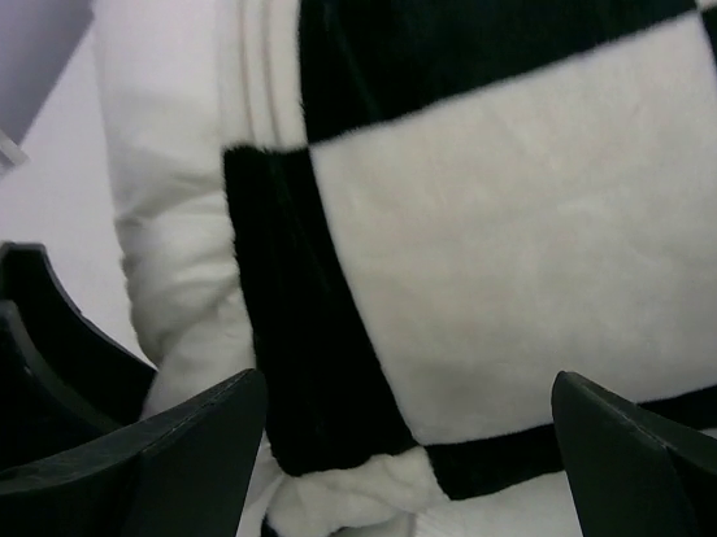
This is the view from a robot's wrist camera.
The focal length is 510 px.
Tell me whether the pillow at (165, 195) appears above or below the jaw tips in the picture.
above
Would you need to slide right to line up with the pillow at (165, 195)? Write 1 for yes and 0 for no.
0
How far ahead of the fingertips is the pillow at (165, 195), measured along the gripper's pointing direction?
0.099 m
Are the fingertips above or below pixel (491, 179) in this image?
below
